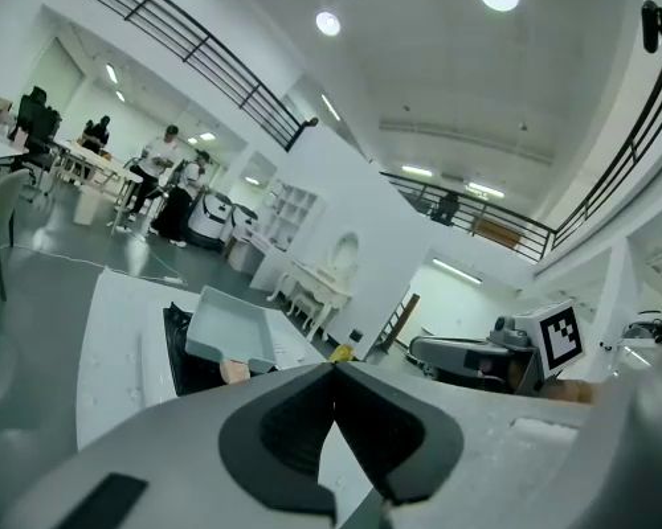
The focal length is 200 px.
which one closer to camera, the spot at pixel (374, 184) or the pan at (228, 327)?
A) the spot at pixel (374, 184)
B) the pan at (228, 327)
B)
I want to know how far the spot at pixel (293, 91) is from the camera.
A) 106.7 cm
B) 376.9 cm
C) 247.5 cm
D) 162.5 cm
B)
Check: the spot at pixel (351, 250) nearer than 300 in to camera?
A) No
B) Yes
B)
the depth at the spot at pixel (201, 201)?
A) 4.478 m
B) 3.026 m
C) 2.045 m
B)
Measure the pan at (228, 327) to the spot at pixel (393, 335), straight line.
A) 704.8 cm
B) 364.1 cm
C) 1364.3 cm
B)
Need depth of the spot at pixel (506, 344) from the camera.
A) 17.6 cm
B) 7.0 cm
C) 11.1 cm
A)
